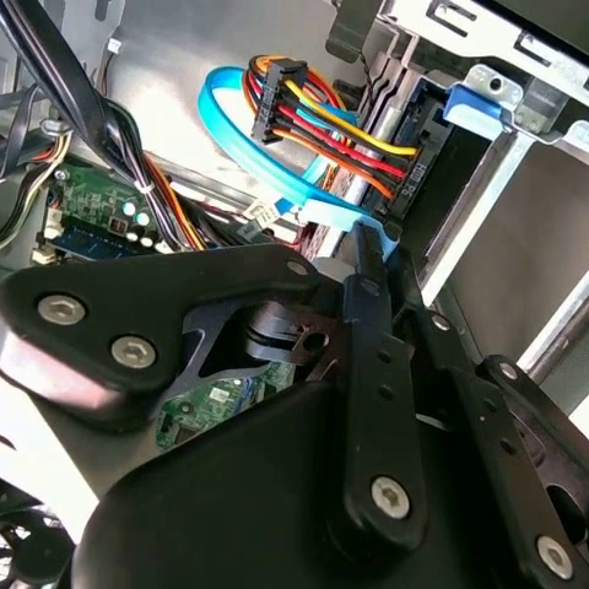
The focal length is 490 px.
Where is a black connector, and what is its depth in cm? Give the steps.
Pixel: (284, 70)
Edges: (264, 144), (292, 60)
Size in the image = √((292 - 264)² + (144 - 60)²) = 89 px
Actual size ≈ 2.6 cm
Depth = focal length · actual size / size in the image = 490 · 2.6 / 89 = 14.3 cm
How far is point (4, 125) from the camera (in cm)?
22.0
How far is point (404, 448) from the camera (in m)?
0.073
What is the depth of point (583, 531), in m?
0.089
